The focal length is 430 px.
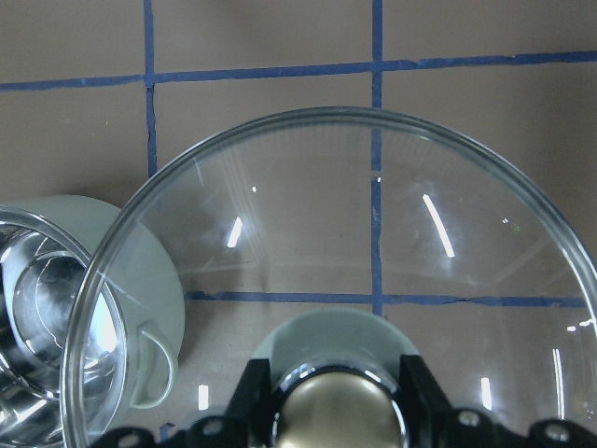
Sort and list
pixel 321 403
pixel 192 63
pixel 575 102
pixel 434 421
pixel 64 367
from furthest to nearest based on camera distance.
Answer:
pixel 192 63 > pixel 575 102 > pixel 64 367 > pixel 321 403 > pixel 434 421

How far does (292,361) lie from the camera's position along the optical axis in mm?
158

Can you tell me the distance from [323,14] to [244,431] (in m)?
0.421

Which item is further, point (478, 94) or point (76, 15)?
point (76, 15)

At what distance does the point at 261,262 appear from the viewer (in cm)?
46.7

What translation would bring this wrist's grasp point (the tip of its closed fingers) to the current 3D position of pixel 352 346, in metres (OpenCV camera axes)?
(0.007, -0.012, 0.002)

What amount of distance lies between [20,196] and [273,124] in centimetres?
43.7

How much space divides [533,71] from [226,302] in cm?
38.8

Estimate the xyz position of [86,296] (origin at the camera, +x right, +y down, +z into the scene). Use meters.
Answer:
(-0.096, 0.032, 0.193)

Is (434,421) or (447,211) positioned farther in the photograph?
(447,211)

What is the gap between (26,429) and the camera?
422mm

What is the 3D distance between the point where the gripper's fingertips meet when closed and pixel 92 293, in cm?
11.4

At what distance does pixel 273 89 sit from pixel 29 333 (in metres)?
0.370

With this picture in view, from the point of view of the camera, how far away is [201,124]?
46.4cm

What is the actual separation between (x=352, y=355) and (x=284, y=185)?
0.315 m

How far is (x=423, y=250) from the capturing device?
441 mm

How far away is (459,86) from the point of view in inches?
16.68

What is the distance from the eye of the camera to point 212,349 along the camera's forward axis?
483mm

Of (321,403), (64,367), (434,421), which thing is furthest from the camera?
(64,367)

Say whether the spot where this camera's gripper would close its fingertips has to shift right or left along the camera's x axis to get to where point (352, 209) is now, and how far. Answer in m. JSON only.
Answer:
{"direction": "right", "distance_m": 0.042}

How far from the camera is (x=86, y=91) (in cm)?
47.9

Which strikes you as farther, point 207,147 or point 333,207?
point 333,207

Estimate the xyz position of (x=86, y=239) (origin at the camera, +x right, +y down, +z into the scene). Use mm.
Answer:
(-181, 13, 367)

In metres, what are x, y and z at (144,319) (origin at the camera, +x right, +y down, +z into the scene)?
(-0.139, 0.085, 0.385)

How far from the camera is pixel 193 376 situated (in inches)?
19.28

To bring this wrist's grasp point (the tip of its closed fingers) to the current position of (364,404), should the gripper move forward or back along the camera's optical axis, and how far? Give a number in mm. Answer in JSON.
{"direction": "back", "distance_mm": 18}

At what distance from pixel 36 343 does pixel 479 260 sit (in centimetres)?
47.5
